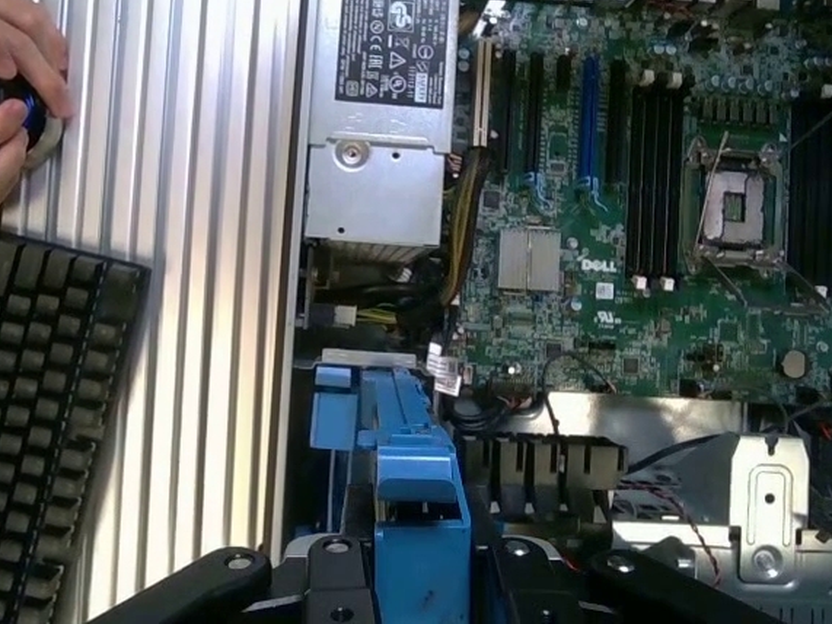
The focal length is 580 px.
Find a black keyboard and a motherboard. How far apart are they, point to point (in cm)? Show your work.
Black keyboard: pixel (40, 321), depth ≈ 38.0 cm
Motherboard: pixel (657, 194), depth ≈ 41.3 cm
Offset in the image plane ≈ 43.8 cm
Depth offset = 41.3 - 38.0 = 3.3 cm
Straight-line distance = √(offset in the image plane² + depth offset²) = √(43.8² + 3.3²) = 43.9 cm
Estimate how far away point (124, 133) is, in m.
0.42
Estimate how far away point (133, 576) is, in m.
0.41
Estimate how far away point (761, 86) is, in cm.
41.8
